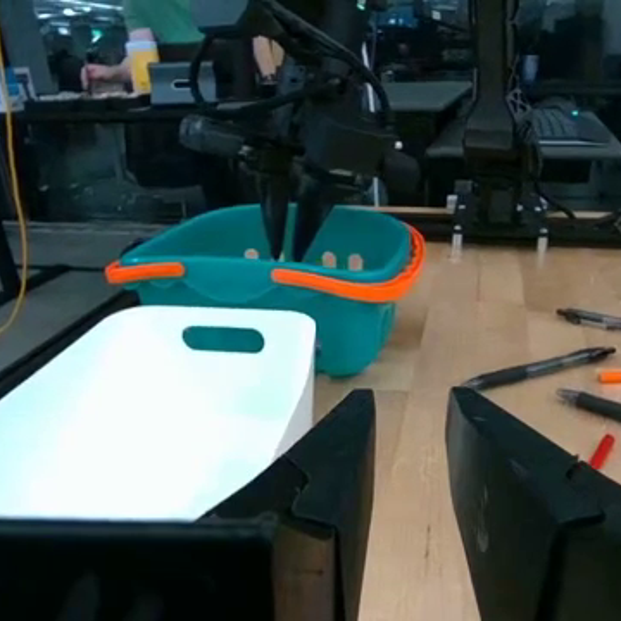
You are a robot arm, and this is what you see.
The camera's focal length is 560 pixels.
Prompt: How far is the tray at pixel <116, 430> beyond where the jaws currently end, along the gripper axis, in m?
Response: Approximately 0.206 m.

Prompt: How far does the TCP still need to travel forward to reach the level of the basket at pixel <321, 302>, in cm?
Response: Close to 28.3 cm.

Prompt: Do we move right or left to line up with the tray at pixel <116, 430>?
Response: Left!

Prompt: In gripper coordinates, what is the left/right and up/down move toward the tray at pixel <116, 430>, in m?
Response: You'd move 0.165 m left and 0.131 m down.

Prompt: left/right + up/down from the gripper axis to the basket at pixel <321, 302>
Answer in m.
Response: Go 0.040 m left and 0.072 m down.

